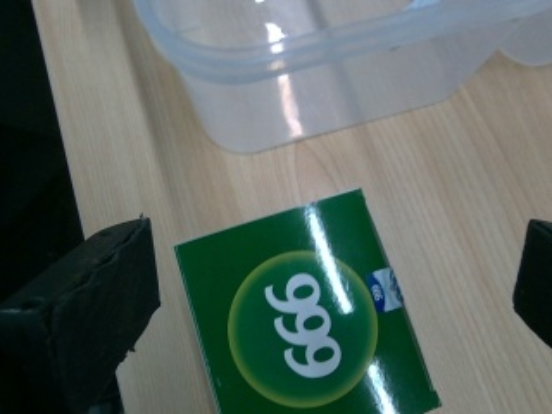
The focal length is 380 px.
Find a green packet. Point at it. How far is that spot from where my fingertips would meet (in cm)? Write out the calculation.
Where the fingertips would meet: at (330, 228), depth ≈ 11.2 cm
Green packet: at (311, 347), depth ≈ 13.4 cm
Ahead = object depth − fingertip depth = 13.4 − 11.2 = 2.2 cm
Right of the fingertips ≈ -0.5 cm
Down from the fingertips ≈ 4.4 cm
Distance = √(ahead² + right² + down²) = √(2.2² + (-0.5)² + 4.4²) = 4.9 cm
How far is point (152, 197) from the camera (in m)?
0.220
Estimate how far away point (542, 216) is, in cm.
23.8
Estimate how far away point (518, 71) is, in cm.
26.0
